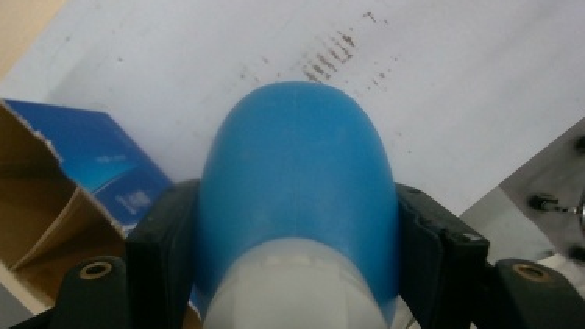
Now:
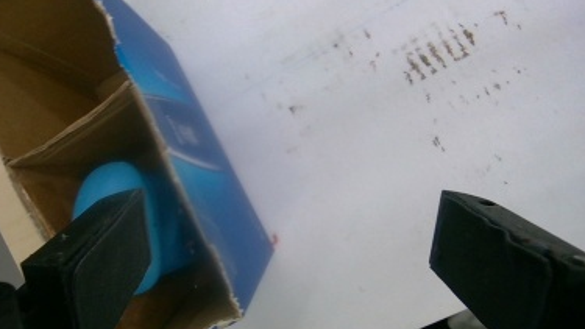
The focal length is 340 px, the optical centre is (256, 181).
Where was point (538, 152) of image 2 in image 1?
[428, 119]
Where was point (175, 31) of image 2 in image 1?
[108, 99]
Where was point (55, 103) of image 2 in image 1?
[29, 198]
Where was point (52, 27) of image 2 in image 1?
[5, 145]
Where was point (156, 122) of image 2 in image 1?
[107, 210]
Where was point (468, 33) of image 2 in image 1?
[347, 37]
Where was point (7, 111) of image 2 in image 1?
out of view
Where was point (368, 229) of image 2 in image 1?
hidden
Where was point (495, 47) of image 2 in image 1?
[371, 43]
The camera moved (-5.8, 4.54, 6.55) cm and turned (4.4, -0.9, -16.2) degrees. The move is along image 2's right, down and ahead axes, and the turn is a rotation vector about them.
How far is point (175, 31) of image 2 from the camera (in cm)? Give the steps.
In image 1: (108, 99)
Lens distortion: small
With the camera's turn undone = (108, 99) rotated by (-4.4, 0.9, 16.2) degrees = (141, 90)
Parallax in y = 90 - 31 = 59 px
Pixels from centre = 90 - 181 = -91 px
Depth = (focal length * move down - pixels from centre * move ahead) / parallax = (340 * 4.54 - (-91) * 6.55) / 59 = (1543.6 - (-596.05)) / 59 = 2139.65 / 59 = 36.3 cm
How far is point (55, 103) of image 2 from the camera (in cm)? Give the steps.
In image 1: (29, 198)
Lens distortion: small
With the camera's turn undone = (29, 198) rotated by (-4.4, 0.9, 16.2) degrees = (37, 161)
Parallax in y = 161 - 103 = 58 px
Pixels from centre = 161 - 181 = -20 px
Depth = (focal length * move down - pixels from centre * move ahead) / parallax = (340 * 4.54 - (-20) * 6.55) / 58 = (1543.6 - (-131)) / 58 = 1674.6 / 58 = 28.9 cm
